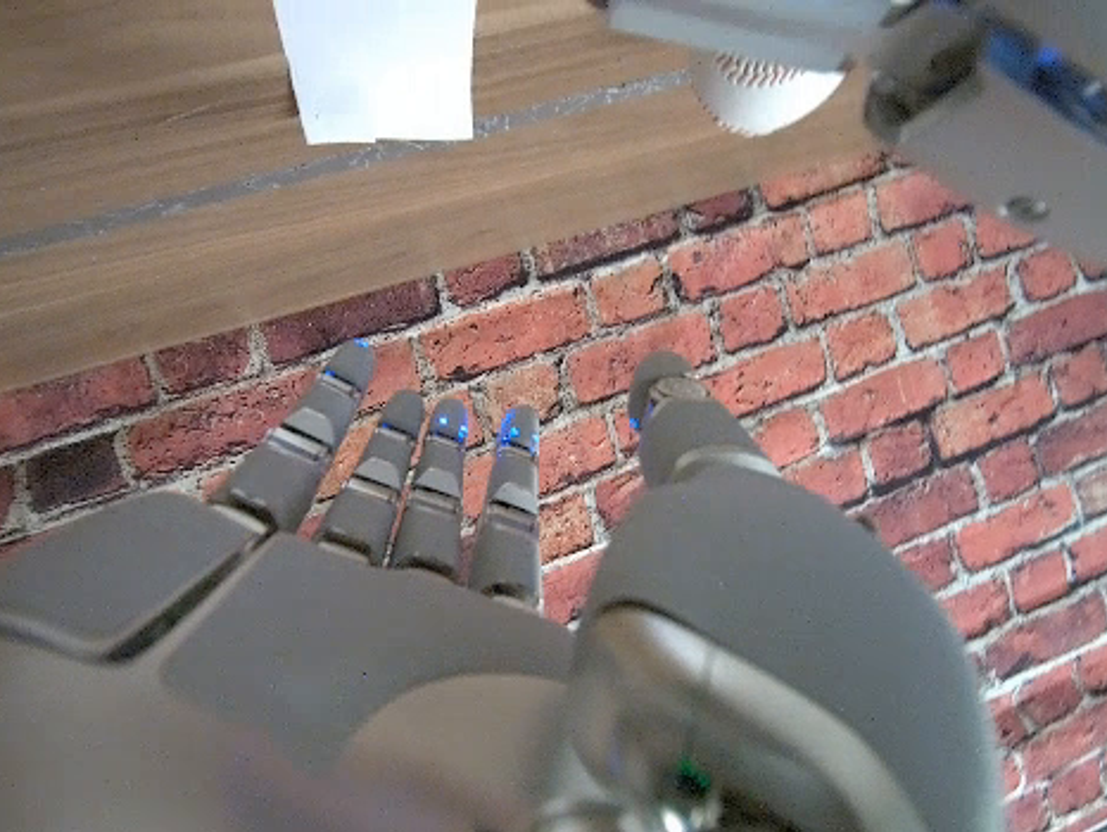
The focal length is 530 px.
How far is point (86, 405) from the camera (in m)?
0.50
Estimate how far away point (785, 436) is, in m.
0.63
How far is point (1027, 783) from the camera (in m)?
0.69
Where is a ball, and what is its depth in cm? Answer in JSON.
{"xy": [770, 89], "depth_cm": 22.8}
